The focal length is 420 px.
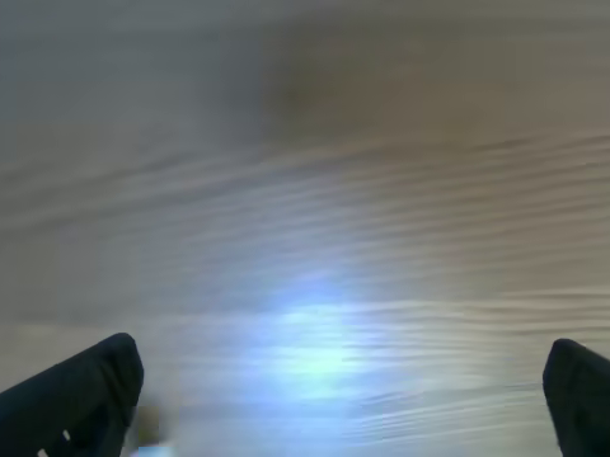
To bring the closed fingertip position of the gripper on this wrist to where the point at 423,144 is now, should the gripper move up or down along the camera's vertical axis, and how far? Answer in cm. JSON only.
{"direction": "up", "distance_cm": 9.7}

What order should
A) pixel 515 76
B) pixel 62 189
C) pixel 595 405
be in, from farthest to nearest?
pixel 62 189 → pixel 515 76 → pixel 595 405

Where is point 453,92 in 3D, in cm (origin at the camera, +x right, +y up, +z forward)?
(11.4, 10.5, 31.2)

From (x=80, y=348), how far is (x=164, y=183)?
0.143 metres

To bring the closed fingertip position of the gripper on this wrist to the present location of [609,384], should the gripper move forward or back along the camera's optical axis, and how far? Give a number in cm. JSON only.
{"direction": "back", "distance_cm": 2.7}

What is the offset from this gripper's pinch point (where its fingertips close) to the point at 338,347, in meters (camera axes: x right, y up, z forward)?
(0.018, -0.061, 0.223)

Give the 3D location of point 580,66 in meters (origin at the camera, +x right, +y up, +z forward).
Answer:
(0.214, 0.126, 0.306)

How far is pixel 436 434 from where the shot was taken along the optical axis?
32.0 cm

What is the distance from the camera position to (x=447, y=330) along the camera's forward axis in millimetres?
318

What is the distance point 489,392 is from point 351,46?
292mm

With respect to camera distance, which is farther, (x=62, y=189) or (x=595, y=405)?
(x=62, y=189)

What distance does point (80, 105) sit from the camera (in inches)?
12.93

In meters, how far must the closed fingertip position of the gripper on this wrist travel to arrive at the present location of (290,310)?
0.229

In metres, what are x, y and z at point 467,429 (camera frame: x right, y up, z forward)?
(0.129, -0.161, 0.319)

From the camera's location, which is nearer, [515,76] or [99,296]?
[515,76]

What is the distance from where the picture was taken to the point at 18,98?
33.1cm

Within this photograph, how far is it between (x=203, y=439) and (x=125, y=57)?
29.9 centimetres

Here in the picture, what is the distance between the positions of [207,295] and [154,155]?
4.49 inches

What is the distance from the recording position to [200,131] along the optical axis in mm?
325

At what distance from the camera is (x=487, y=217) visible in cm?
31.4

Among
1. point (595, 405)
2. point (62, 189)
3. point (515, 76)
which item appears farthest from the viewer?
point (62, 189)

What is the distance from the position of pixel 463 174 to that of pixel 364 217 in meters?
0.084

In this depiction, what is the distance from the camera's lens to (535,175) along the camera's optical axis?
1.019ft

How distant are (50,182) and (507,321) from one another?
1.212 feet

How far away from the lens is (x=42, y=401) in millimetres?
74

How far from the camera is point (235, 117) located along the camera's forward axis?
0.323 m

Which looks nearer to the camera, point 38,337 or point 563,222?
point 563,222
